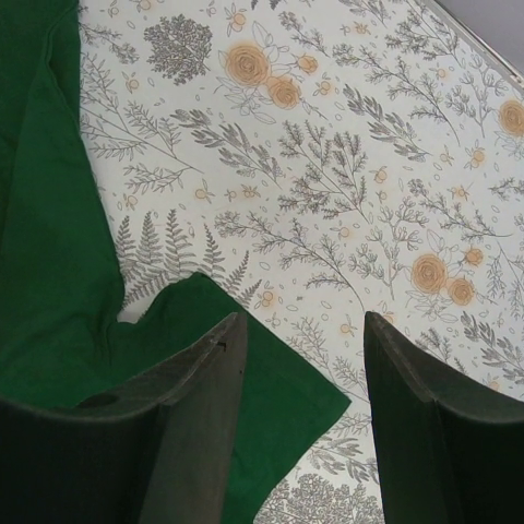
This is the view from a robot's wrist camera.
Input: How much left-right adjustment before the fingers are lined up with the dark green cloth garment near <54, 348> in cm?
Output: Roughly 18.2 cm to the left.
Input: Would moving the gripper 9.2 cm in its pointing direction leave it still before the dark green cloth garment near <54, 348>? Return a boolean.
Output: false
